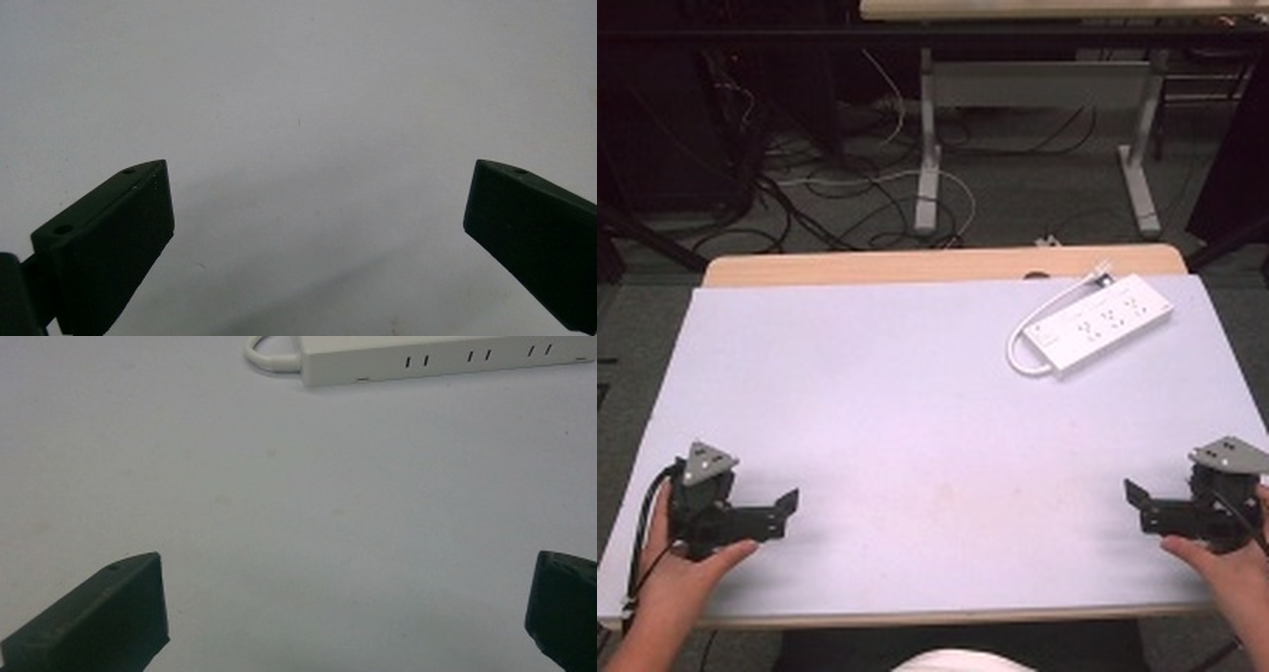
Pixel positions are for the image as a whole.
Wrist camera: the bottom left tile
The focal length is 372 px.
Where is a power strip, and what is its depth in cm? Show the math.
Location: (451, 359)
Edges: (248, 361), (594, 361)
Apparent size = 594 − 248 = 346 px
Real size ≈ 25.0 cm
Distance from the camera = focal length × real size / apparent size = 372 × 25.0 / 346 = 26.9 cm
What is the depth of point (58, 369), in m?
0.277
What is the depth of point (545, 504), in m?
0.183
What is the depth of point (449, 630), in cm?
14.4
